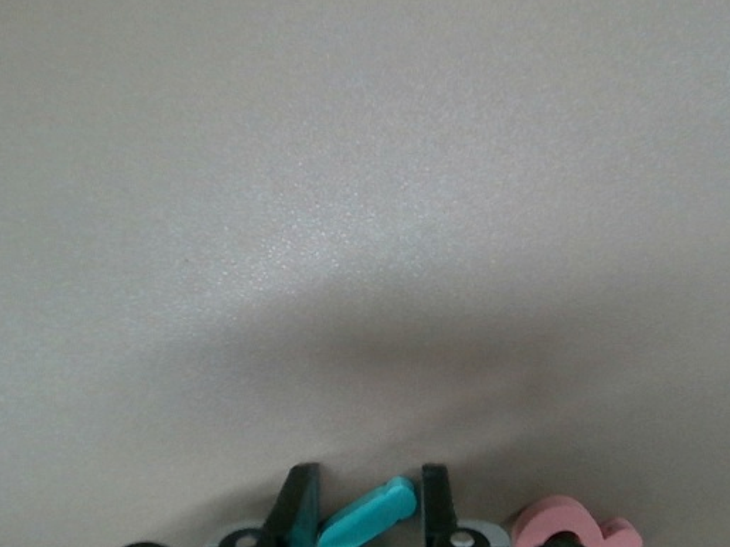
How far away does the spot at 397,158 sit from the point where this was shot, in cm?
15.8
How far does the camera sit from the spot at 692,131, in cm?
15.3
does the camera sit more than 30 cm from the spot at 125,500
(Y/N)
N
what's the real distance the spot at 695,50 to the spot at 125,500
[cm]
21.0
